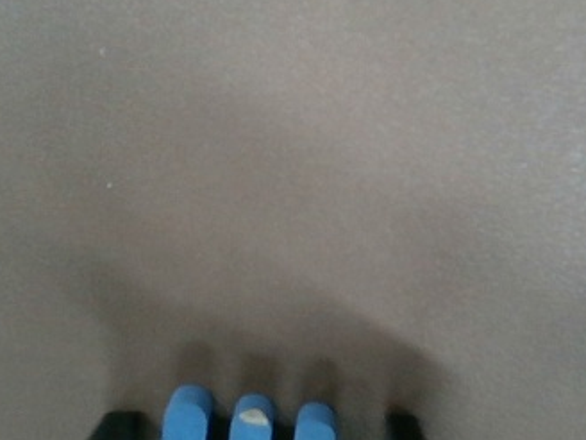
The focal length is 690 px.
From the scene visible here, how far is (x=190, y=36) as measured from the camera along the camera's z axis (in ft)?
0.44

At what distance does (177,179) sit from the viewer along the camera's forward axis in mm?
140

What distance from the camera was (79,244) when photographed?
144 millimetres

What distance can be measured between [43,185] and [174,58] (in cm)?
3.7

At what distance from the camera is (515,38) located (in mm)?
132

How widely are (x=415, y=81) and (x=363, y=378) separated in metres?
0.06

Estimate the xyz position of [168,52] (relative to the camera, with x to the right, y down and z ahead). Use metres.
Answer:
(-0.024, -0.033, 0.135)

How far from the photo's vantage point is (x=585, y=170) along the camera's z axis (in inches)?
5.39

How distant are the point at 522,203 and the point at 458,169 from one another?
1.5cm

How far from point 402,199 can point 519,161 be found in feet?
0.08

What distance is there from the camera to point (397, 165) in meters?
0.14

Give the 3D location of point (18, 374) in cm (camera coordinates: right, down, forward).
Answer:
(-5.9, 3.4, 15.1)

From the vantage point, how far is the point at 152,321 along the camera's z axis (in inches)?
5.80

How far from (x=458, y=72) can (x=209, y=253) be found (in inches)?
2.42

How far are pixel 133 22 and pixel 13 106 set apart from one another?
0.097 ft

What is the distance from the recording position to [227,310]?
14.6cm

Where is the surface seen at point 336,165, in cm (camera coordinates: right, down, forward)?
(0.9, -1.1, 13.9)

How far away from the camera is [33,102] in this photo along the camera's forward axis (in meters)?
0.14
